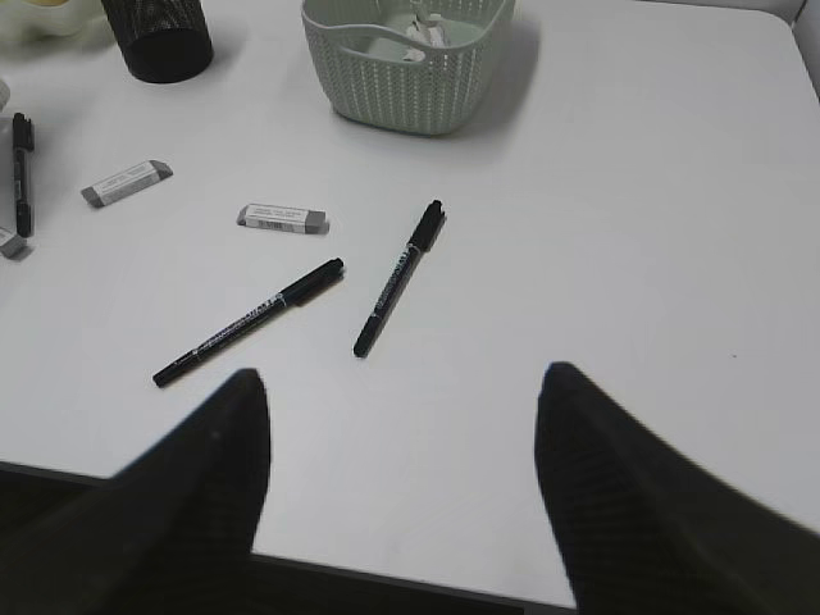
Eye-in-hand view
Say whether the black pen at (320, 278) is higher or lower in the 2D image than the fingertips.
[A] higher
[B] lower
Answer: [A]
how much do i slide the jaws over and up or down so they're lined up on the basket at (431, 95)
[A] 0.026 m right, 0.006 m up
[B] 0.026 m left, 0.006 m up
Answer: [A]
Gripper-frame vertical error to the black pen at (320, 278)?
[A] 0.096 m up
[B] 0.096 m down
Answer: [B]
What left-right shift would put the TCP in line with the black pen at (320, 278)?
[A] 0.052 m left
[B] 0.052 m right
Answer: [A]
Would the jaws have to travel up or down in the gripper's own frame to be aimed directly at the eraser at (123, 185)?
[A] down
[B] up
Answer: [A]
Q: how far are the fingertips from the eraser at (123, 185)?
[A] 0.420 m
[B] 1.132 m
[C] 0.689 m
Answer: [A]
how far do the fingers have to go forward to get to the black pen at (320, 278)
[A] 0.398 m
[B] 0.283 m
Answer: [B]
